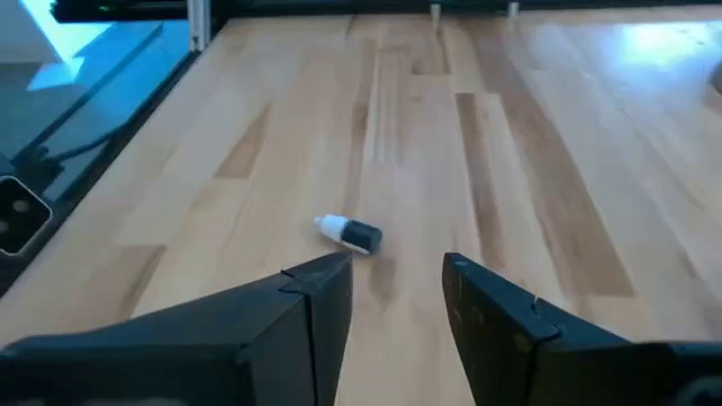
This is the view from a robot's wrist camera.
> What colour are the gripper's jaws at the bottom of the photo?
The jaws are black.
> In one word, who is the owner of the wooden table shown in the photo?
Unknown
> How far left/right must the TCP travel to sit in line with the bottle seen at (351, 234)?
Left: 0.022 m
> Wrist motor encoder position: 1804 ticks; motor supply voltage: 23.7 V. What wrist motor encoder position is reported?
1804 ticks
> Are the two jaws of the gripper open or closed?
The two jaws are open, with a gap between them.
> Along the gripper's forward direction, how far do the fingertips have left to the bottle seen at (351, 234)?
Roughly 0.123 m
